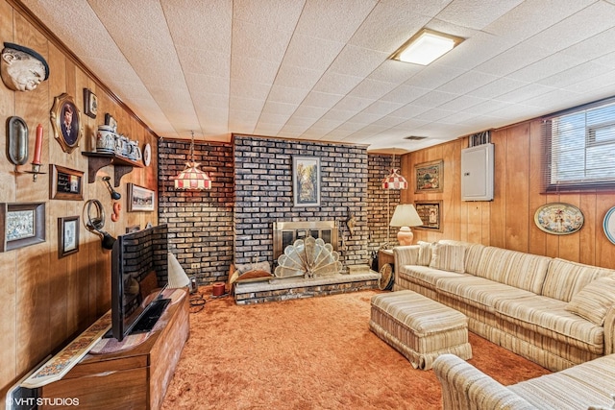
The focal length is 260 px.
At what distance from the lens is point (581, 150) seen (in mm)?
2633

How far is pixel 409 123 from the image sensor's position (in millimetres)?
3205

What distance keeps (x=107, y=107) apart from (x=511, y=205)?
4424 mm

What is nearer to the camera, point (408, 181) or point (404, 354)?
point (404, 354)

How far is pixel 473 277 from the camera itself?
3.08 meters

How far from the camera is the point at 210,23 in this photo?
141 cm

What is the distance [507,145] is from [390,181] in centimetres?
164

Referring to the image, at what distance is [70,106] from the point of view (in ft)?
5.43

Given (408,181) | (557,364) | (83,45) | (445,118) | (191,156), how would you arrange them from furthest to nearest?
(408,181), (191,156), (445,118), (557,364), (83,45)

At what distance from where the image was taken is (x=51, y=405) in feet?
4.29

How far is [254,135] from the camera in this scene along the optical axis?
3.83 m

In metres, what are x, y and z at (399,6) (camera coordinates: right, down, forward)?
(0.45, -0.97, 1.29)

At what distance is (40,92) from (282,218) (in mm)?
2929

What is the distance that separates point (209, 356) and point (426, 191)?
407 centimetres

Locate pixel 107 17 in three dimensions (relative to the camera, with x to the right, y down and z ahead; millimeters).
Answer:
(-1030, -963, 1353)

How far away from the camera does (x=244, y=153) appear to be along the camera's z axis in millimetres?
3809

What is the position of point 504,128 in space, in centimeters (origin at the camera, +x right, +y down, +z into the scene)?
(249, -98, 334)

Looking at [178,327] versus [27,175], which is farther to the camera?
[178,327]

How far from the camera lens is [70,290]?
1.65 meters

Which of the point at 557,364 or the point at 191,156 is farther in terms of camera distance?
the point at 191,156

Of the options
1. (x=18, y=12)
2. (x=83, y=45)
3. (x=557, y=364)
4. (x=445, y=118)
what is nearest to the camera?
(x=18, y=12)

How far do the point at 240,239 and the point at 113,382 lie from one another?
2452 millimetres

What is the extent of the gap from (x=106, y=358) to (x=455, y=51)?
270 centimetres
